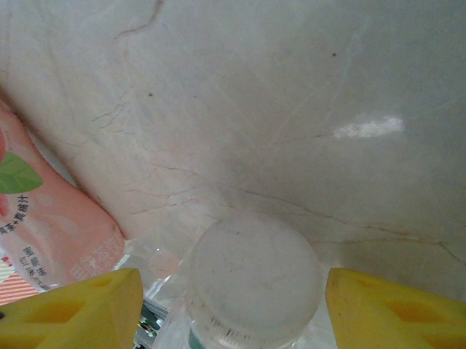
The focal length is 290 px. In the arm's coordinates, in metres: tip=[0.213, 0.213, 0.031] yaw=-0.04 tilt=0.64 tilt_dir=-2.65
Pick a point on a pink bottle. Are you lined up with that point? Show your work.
Pink bottle: at (60, 240)
Spot straight below the gripper: (234, 283)
Error right in the image: about -0.123 m
Error up in the image: about -0.062 m (measured in the arm's xy plane; from this camera angle, the point appears above the landing spot)
Image right, in the arm's axes = (cos(yaw), sin(yaw)) = (cos(-0.04), sin(-0.04)) = (0.999, -0.040)
Image up, in the arm's axes = (-sin(yaw), cos(yaw)) = (0.040, 0.999)
Move = error right * image right + error up * image up = -0.123 * (0.999, -0.040) + (-0.062) * (0.040, 0.999) = (-0.125, -0.057) m
Target = tip + move = (0.213, 0.213) + (-0.125, -0.057) = (0.088, 0.156) m
Length of the move = sqrt((-0.125)^2 + (-0.057)^2) = 0.137 m
Lined up (within 0.02 m)? 0.137 >= 0.02, so no
